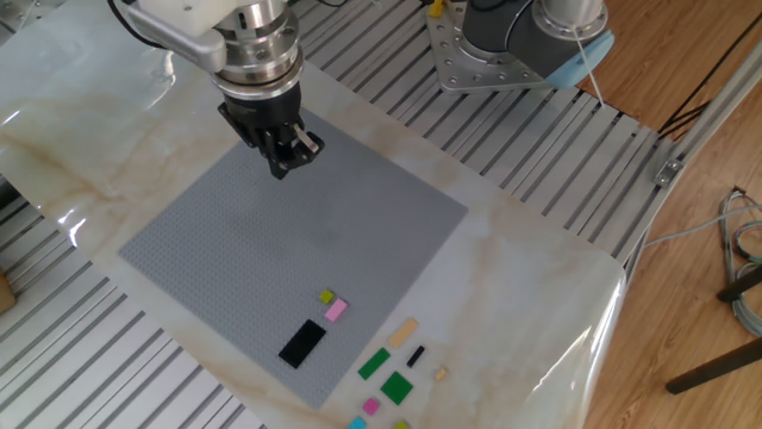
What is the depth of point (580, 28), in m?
0.817
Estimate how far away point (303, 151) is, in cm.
56.6
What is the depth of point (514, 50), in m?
0.928
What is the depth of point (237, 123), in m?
0.604
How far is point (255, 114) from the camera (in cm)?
51.8
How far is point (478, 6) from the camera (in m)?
0.935
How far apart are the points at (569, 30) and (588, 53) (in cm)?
4.9
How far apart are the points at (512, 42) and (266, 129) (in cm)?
53.0
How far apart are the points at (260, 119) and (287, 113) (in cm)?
2.7
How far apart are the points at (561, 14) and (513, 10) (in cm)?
11.1
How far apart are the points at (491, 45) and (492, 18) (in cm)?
6.4
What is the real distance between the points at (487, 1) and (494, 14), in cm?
2.4
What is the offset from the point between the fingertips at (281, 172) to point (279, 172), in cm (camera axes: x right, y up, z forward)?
0.1, -0.2, -2.0
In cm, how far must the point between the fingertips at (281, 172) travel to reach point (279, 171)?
2.2
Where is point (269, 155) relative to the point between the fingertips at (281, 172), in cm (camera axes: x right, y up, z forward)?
-0.6, 1.6, -4.1
